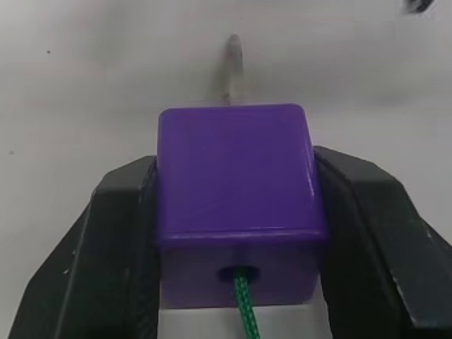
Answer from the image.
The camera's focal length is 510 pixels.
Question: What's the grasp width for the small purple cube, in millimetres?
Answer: Around 27 mm.

